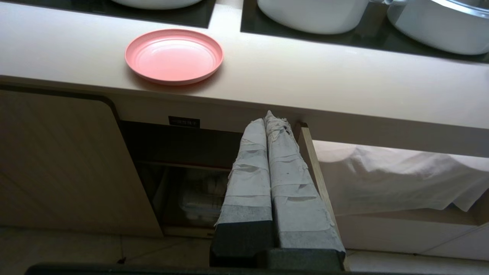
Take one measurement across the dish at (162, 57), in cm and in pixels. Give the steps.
Actual span ≈ 19.3 cm
Edge pixels: (124, 57), (223, 57)
Span in pixels = 223 - 124 = 99 px
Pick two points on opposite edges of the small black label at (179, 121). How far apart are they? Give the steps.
Actual span ≈ 6.7 cm
Edge pixels: (168, 120), (200, 124)
Span in pixels = √((200 - 168)² + (124 - 120)²) = 32 px
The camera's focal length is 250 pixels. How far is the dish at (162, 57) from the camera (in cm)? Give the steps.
Distance = focal length × actual span / span in pixels = 250 × 19.3 / 99 = 48.7 cm
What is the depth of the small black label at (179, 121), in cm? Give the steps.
Distance = focal length × actual span / span in pixels = 250 × 6.7 / 32 = 52.3 cm
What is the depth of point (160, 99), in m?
0.470
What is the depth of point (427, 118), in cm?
49.3
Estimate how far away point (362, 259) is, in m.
1.182
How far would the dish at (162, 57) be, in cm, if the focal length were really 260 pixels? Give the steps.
Distance = focal length × actual span / span in pixels = 260 × 19.3 / 99 = 50.7 cm
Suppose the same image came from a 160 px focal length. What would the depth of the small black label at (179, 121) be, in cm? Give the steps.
Distance = focal length × actual span / span in pixels = 160 × 6.7 / 32 = 33.5 cm
